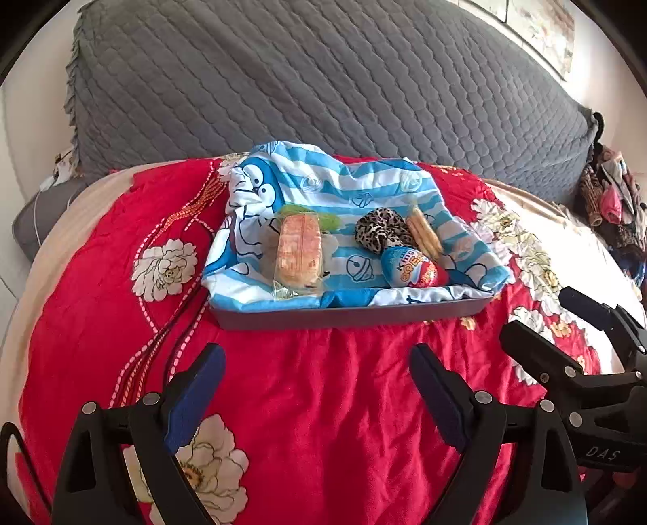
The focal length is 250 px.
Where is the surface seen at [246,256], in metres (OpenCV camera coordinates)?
(-0.081, -0.023, 0.269)

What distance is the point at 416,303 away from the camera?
8.77 inches

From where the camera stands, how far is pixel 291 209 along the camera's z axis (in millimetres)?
264

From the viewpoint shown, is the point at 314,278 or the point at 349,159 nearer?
the point at 314,278

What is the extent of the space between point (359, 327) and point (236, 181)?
233mm

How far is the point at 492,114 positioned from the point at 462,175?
1.017 ft

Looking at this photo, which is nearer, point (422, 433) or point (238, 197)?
point (422, 433)

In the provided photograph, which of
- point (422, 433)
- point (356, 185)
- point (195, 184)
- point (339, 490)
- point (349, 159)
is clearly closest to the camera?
point (339, 490)

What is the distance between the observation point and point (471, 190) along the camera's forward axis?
44.1 cm

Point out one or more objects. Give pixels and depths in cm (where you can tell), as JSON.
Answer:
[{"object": "wrapped cake", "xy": [299, 250], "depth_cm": 21.7}, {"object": "blue-striped cartoon cloth", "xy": [343, 189], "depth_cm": 34.8}, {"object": "grey cushion", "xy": [40, 218]}, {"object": "grey quilted headboard cover", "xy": [323, 80], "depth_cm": 43.4}, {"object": "leopard-print scrunchie", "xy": [381, 232], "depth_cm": 28.7}, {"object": "grey tray", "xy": [347, 317], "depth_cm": 22.6}]

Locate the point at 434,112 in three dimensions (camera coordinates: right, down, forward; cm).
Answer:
(30.5, -43.7, 50.6)

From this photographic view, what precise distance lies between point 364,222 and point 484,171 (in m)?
0.626

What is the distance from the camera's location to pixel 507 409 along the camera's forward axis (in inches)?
2.38

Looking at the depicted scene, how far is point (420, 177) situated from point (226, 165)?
1.146ft

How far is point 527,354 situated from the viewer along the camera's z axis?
0.085m

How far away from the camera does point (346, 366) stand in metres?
0.215

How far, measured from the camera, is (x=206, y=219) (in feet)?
1.020

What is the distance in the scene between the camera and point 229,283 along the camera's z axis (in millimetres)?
198
